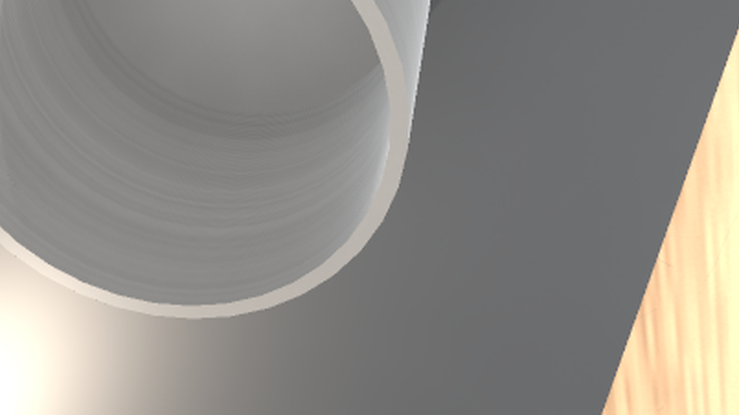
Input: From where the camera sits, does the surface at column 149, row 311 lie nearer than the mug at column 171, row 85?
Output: yes
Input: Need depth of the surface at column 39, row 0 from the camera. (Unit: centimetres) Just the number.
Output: 23.3
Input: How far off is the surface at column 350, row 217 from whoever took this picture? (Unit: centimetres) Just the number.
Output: 20.0
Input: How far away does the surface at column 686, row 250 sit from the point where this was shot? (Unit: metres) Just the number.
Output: 0.283
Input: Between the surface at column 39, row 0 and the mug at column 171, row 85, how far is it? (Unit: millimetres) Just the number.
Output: 44
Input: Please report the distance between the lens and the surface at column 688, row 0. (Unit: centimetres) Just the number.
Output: 24.8
